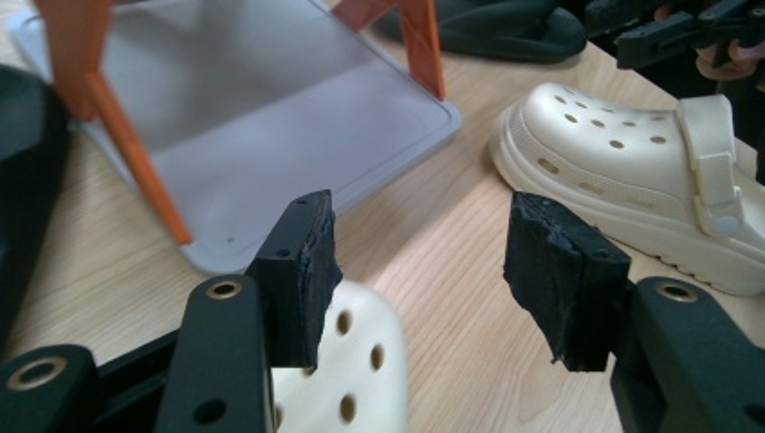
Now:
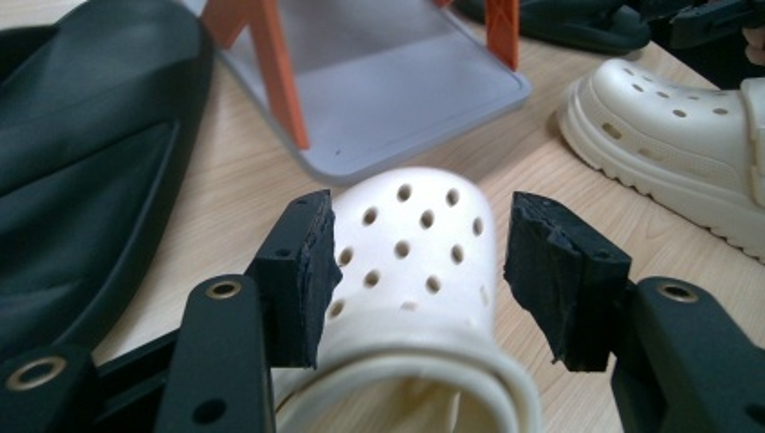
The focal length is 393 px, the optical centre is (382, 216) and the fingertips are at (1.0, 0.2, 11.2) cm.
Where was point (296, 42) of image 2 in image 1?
[181, 98]
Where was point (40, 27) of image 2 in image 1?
out of view
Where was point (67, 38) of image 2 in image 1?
out of view
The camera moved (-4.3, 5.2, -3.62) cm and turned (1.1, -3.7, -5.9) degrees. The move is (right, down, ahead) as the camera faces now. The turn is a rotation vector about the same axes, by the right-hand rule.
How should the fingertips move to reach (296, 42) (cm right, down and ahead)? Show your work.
In image 1: (181, 98)
Lens distortion: small
Corrected for the turn = (181, 98) rotated by (-1.1, 3.7, 5.9) degrees = (225, 91)
Disparity in x = 225 − 296 = -71 px
Pixels from centre = 225 − 382 = -157 px
Depth = (focal length × move right − pixels from centre × move ahead) / disparity = (393 × (-4.3) − (-157) × (-3.62)) / (-71) = (-1689.9 − 568.34) / (-71) = -2258.24 / (-71) = 31.8 cm
Right of the camera = (x − centre x) × depth / focal length = (296 − 382) × 31.8 / 393 = -7.0 cm
Down from the camera = (y − centre y) × depth / focal length = (42 − 216) × 31.8 / 393 = -14.1 cm
Offset = (right, down, depth) − fingertips = (-7.0, -14.1, 31.8) − (1.0, 0.2, 11.2) = (-8.0, -14.3, 20.6) cm
Is that point where the fingertips would close? no
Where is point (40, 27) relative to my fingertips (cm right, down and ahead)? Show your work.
In image 1: out of view, so can't triangulate
Depth by eye ≈ 22.5 cm
Right of the camera ≈ -19.8 cm
Down from the camera ≈ -10.9 cm
Offset = (right, down, depth) − fingertips = (-19.8, -10.9, 22.5) − (1.0, 0.2, 11.2) = (-20.8, -11.1, 11.3) cm
Is that point where the fingertips would close? no
